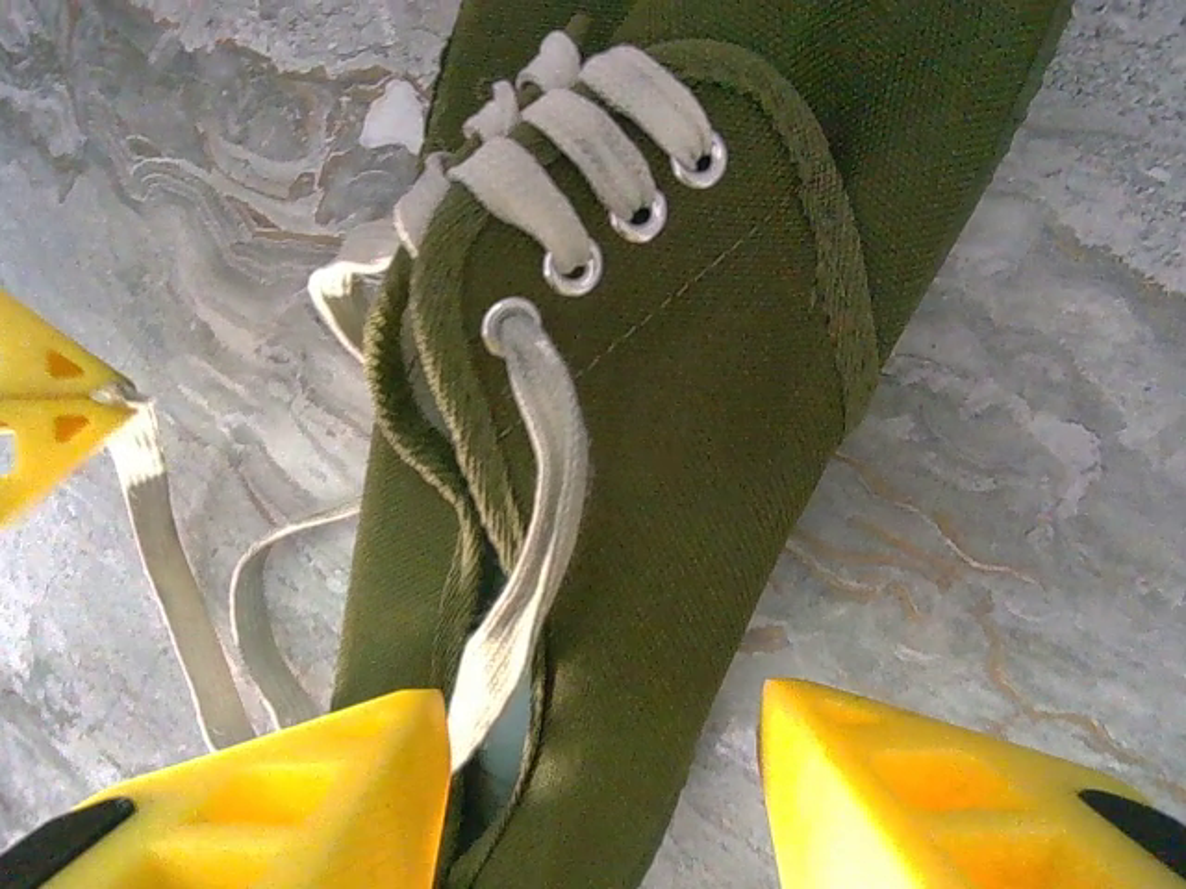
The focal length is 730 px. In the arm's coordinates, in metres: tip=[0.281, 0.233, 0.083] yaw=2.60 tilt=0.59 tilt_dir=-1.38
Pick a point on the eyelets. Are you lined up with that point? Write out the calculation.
Eyelets: pixel (571, 280)
Going straight down, the gripper lands at: (653, 674)
Gap right in the image ≈ -0.005 m
Gap up in the image ≈ 0.057 m
Image right, in the arm's axes = (cos(yaw), sin(yaw)) = (cos(2.60), sin(2.60)) = (-0.857, 0.516)
Image up, in the arm's axes = (-sin(yaw), cos(yaw)) = (-0.516, -0.857)
Move = gap right × image right + gap up × image up = -0.005 × (-0.857, 0.516) + 0.057 × (-0.516, -0.857) = (-0.025, -0.051) m
Target = tip + move = (0.281, 0.233) + (-0.025, -0.051) = (0.256, 0.182) m
Distance to move = √((-0.025)² + (-0.051)²) = 0.057 m
Lined up (within 0.02 m)? 0.057 ≥ 0.02, so no
